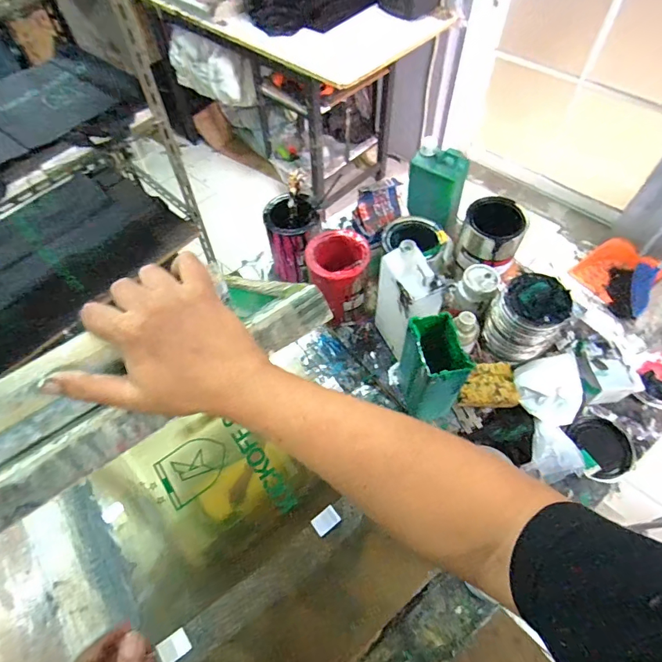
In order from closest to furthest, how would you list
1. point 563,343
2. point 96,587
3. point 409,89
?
point 96,587, point 563,343, point 409,89

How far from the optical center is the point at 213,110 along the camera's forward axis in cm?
249.8

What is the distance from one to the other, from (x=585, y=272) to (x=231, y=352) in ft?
6.680

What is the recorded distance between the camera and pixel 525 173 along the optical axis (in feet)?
7.325

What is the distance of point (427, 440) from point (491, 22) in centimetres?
222.3

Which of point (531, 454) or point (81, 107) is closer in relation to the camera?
point (531, 454)

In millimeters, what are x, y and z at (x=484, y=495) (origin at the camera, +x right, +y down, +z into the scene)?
(105, 112, 283)

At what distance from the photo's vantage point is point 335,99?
1639mm

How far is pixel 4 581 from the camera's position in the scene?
24.12 inches

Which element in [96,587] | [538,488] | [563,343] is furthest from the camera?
[563,343]

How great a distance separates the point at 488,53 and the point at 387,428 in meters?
2.286

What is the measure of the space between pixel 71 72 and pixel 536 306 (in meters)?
1.637

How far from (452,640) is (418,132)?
214.7 cm

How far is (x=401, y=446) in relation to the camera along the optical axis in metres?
0.299

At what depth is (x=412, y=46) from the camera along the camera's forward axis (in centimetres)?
181.7

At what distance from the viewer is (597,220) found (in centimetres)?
199.9

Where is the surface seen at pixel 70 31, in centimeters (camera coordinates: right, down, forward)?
(-84.4, -97.1, 134.3)

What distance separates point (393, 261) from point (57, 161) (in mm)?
1016

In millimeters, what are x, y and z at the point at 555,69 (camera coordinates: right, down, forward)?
(992, -1156, 1831)

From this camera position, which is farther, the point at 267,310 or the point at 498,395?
the point at 498,395

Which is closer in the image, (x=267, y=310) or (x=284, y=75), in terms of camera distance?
(x=267, y=310)

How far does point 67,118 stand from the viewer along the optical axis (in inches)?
55.41

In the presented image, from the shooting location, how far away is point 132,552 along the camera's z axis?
628mm
